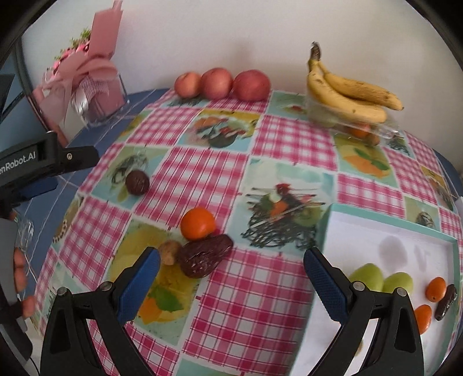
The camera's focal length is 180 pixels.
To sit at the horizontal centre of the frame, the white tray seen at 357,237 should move left.
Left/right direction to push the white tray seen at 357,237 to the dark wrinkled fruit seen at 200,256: left.
